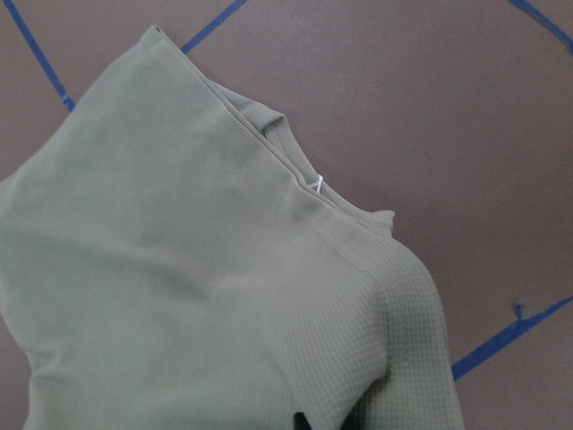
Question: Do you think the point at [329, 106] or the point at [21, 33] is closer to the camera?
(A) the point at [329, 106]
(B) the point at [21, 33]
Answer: (A)

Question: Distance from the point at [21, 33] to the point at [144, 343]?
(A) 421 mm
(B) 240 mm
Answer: (A)

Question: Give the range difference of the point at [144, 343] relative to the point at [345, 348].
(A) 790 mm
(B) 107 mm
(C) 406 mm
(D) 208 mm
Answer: (D)

